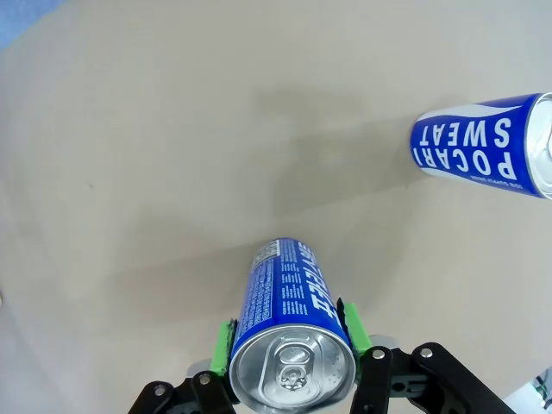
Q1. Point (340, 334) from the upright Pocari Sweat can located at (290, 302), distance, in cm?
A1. 2 centimeters.

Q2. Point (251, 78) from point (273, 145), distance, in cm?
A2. 5 centimeters.

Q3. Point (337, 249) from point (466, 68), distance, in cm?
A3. 19 centimeters.

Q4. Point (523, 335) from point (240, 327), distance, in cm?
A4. 37 centimeters.

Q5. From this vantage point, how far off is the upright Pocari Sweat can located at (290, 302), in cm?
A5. 12 centimeters.

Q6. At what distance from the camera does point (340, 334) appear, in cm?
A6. 10 centimeters.

